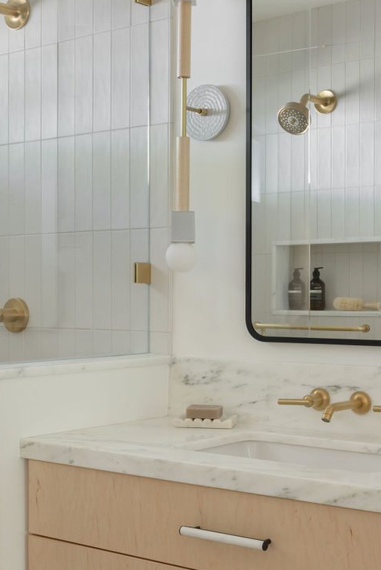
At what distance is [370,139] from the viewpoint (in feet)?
6.75

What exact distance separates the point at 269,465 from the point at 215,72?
1161 millimetres

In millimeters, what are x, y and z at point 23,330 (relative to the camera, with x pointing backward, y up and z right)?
(-2006, -101, -370)

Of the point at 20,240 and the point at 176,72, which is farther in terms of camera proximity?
the point at 176,72

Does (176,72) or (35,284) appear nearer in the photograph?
(35,284)

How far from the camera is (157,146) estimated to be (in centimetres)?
244

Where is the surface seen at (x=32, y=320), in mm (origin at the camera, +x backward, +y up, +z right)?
(-2040, -79, -355)

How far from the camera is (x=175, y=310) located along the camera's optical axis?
2437 mm

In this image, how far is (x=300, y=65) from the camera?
2.19 meters

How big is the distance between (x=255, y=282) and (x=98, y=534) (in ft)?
2.53

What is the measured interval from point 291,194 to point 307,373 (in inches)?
17.0

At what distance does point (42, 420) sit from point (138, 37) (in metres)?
1.06

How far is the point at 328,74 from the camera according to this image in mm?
2130

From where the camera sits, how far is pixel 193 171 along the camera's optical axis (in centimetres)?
243

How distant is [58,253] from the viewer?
2137 mm

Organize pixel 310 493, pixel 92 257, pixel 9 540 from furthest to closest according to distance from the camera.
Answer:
pixel 92 257, pixel 9 540, pixel 310 493

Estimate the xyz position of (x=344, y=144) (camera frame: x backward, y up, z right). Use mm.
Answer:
(-2104, 320, 351)

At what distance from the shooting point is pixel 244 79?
233 cm

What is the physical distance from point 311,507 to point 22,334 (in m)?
0.80

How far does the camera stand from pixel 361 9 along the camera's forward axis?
207 cm

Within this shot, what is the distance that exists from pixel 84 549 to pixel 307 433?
1.98 feet

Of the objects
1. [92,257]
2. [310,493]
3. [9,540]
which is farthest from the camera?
[92,257]

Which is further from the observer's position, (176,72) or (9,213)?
(176,72)
